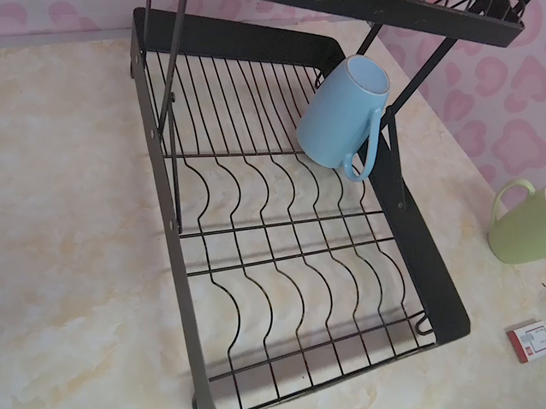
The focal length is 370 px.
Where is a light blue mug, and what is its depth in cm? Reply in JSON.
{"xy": [341, 114], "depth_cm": 41.7}
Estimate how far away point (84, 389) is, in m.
0.30
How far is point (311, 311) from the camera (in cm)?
38.5
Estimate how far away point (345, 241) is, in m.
0.44
